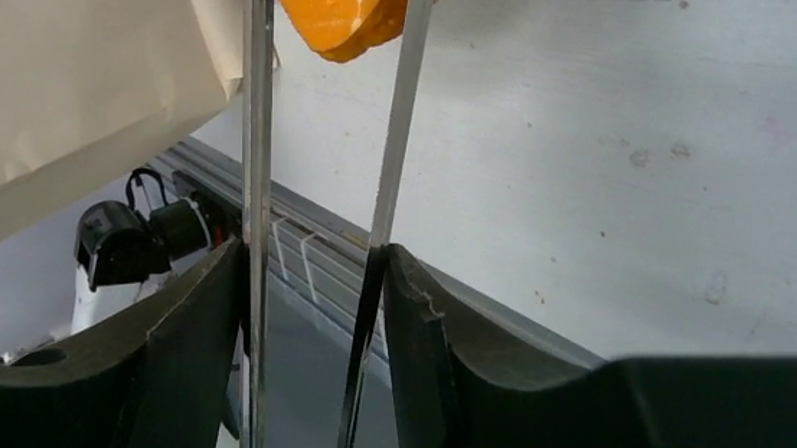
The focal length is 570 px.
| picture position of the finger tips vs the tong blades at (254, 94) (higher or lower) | Lower. |
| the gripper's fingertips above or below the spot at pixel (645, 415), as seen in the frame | Above. |
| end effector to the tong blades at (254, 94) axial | 34 mm. |
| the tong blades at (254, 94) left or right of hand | Left. |
